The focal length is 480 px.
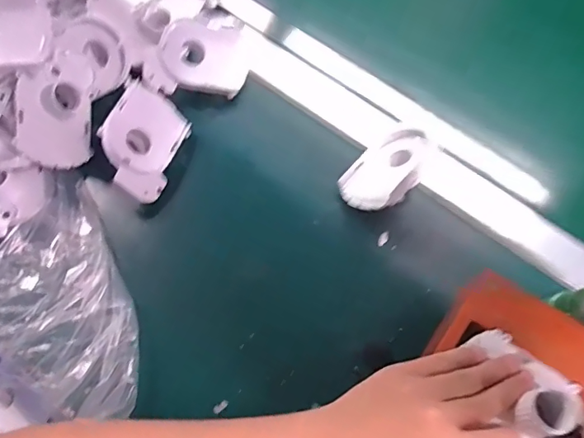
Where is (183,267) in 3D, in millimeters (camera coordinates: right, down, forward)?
(-95, 43, 409)

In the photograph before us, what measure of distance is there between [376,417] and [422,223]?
20.9cm

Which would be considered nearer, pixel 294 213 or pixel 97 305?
pixel 97 305

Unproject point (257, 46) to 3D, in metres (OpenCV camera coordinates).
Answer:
(-0.035, -0.168, 0.489)

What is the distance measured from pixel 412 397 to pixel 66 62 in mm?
388

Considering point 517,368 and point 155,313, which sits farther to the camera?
point 155,313

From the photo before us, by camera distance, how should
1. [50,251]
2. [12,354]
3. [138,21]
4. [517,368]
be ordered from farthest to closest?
1. [138,21]
2. [50,251]
3. [12,354]
4. [517,368]

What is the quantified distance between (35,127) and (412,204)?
33.5 centimetres

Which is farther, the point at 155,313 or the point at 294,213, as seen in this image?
the point at 294,213

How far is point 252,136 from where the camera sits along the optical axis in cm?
47.3

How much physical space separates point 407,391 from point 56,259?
0.986ft

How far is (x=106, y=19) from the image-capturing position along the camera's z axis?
1.426 feet

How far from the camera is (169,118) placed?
44.7 cm

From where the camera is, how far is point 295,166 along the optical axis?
1.514 feet

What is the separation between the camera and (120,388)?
340 millimetres

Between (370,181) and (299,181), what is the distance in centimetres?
6.6

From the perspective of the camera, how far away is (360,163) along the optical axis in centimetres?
44.9

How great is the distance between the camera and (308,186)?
0.452m

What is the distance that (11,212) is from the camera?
1.315 ft

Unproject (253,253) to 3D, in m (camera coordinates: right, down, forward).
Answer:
(-0.035, 0.032, 0.429)

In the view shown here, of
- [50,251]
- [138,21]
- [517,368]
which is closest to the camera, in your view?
[517,368]

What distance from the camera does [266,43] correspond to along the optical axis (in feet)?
1.606

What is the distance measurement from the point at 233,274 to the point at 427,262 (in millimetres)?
171
